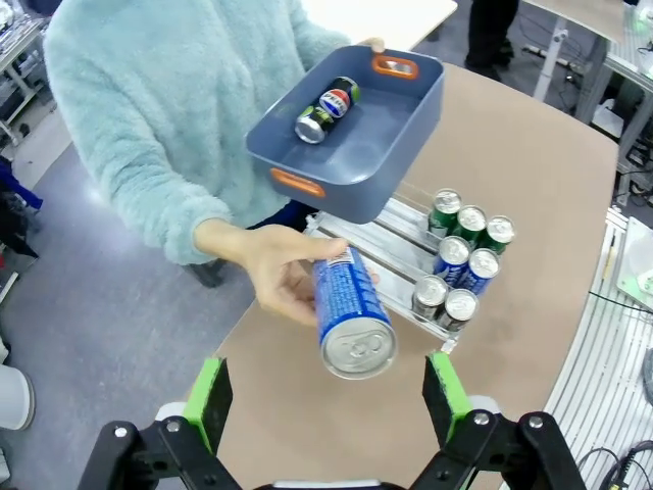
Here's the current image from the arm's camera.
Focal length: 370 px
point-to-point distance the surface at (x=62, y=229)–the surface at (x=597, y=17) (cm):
336.2
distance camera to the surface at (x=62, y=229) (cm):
208.7
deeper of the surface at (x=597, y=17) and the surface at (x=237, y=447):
surface at (x=597, y=17)
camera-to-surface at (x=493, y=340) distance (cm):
63.2
